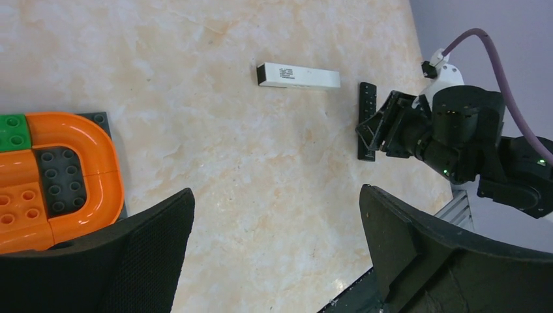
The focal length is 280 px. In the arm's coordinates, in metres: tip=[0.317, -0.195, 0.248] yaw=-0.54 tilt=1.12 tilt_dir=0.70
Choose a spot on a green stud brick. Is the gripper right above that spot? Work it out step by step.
Green stud brick: pixel (14, 128)
Where the gripper would land: (174, 196)
Error right in the picture ≈ -0.144 m
Error up in the picture ≈ 0.056 m
Picture right, in the arm's axes = (cos(yaw), sin(yaw)) = (cos(-0.54), sin(-0.54)) = (0.858, -0.514)
Picture up, in the arm's axes = (-sin(yaw), cos(yaw)) = (0.514, 0.858)
Move = error right × picture right + error up × picture up = -0.144 × (0.858, -0.514) + 0.056 × (0.514, 0.858) = (-0.095, 0.122) m
Goal = tip + move = (0.317, -0.195) + (-0.095, 0.122) = (0.222, -0.073) m
Distance to move = √((-0.095)² + 0.122²) = 0.155 m
Lined up (within 0.02 m)? 0.155 ≥ 0.02, so no
